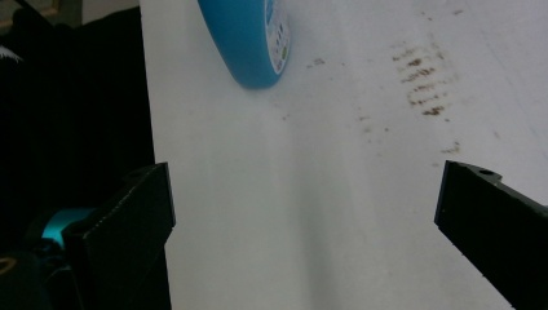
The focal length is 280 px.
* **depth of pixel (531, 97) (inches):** 8.5
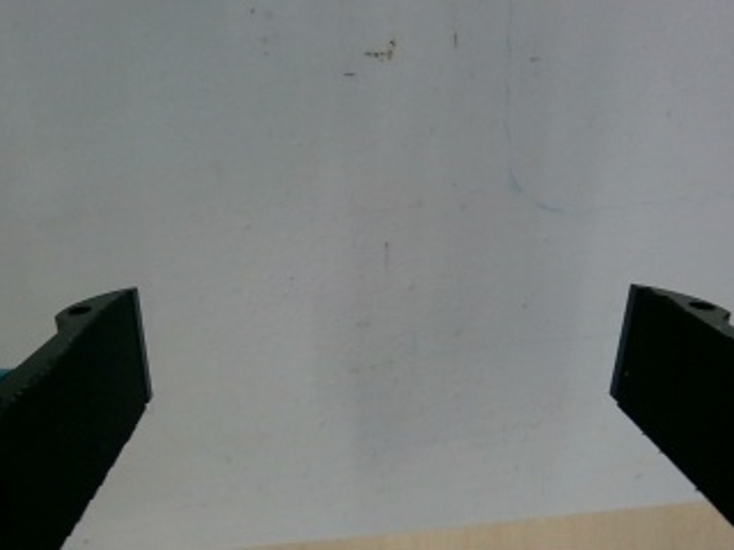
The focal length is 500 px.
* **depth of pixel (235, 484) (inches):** 11.6
